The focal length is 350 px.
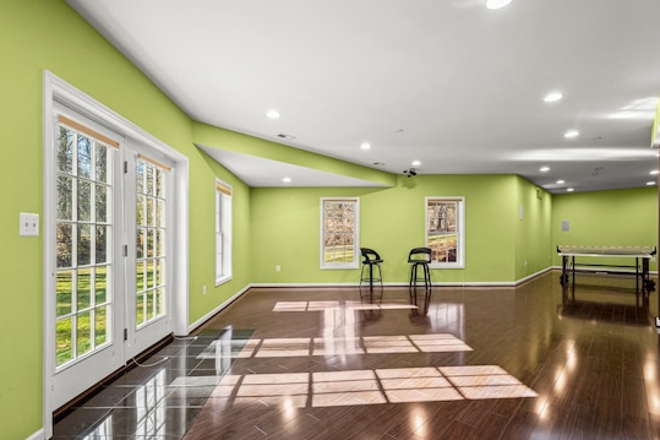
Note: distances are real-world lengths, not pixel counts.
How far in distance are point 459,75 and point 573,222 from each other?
10.6 meters

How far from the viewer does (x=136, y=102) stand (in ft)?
9.97

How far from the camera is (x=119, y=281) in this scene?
9.58 ft

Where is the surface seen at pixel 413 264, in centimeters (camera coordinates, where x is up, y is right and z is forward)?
(-99, 183, 767)

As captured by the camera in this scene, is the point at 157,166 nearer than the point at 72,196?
No

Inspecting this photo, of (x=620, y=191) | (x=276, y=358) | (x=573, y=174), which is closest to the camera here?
(x=276, y=358)

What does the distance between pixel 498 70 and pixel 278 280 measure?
6.11 meters

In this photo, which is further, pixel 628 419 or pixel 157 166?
pixel 157 166

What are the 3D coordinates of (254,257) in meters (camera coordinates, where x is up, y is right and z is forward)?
(-0.89, -1.77, 7.91)

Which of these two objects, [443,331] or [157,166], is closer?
[157,166]

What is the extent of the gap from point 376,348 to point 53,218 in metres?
3.02

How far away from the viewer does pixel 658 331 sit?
14.0 feet

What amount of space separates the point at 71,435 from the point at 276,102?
10.9 feet

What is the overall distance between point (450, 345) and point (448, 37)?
2.97 metres

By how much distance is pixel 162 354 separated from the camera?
11.2ft

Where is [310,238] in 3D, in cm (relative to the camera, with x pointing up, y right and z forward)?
(-44, -47, 800)

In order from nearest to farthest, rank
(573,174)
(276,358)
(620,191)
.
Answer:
(276,358), (573,174), (620,191)

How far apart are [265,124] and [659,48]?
380 centimetres

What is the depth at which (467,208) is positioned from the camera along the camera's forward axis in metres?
8.25

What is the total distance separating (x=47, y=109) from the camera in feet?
6.60

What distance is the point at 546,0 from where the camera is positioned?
2239 millimetres

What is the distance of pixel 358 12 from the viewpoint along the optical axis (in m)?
2.34

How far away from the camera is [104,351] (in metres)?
2.73
